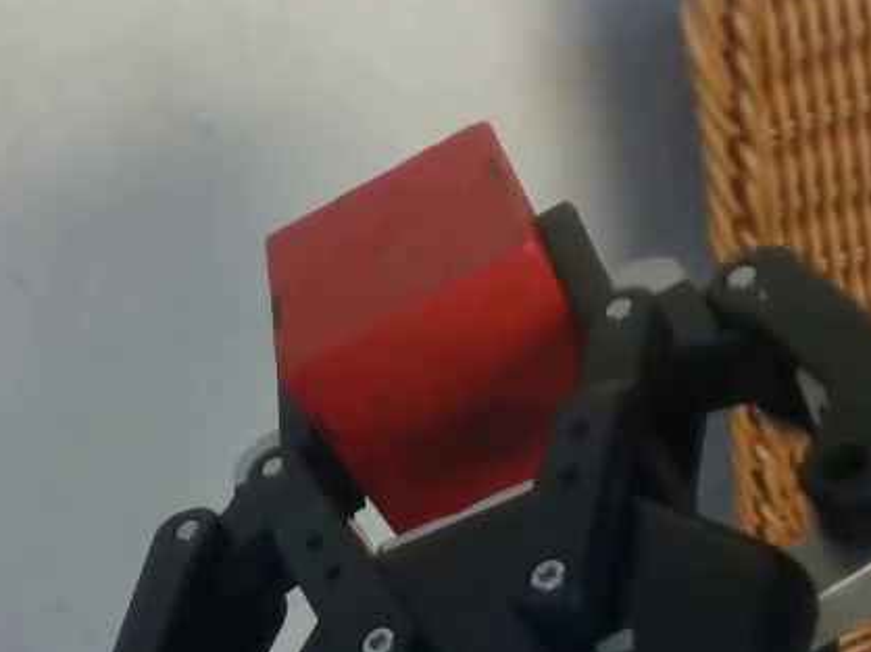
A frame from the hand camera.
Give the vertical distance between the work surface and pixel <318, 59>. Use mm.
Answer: Its height is 0 mm.
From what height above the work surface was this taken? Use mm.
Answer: It's 351 mm up.
